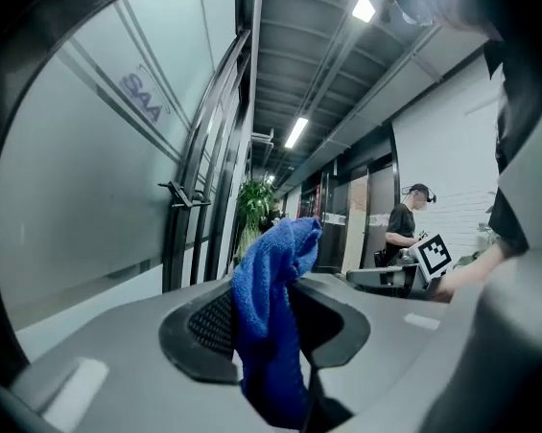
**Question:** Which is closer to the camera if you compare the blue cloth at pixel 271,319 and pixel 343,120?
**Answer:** It looks like the blue cloth at pixel 271,319 is nearer.

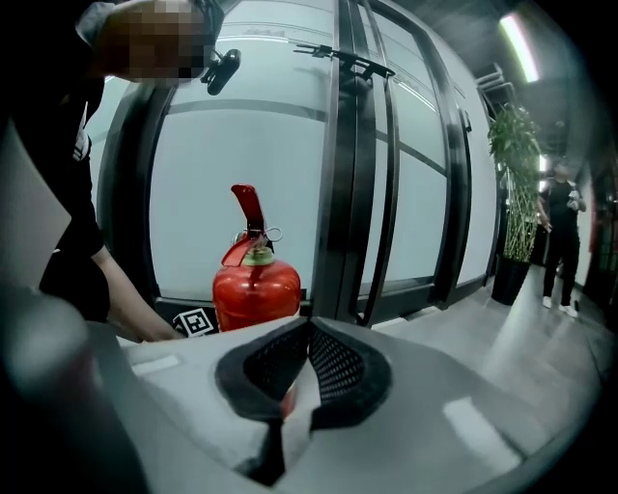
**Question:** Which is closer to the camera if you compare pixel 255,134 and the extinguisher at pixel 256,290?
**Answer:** It looks like the extinguisher at pixel 256,290 is nearer.

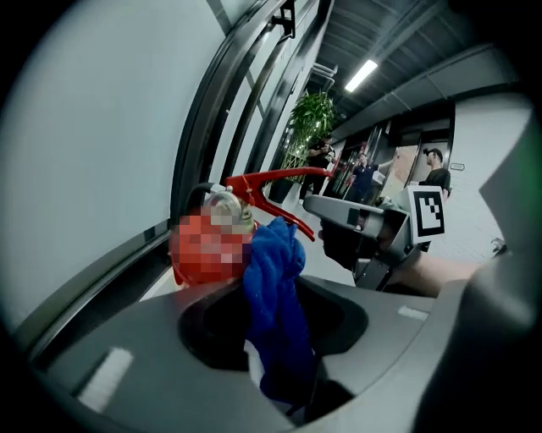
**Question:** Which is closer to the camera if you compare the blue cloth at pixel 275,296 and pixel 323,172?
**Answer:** It looks like the blue cloth at pixel 275,296 is nearer.

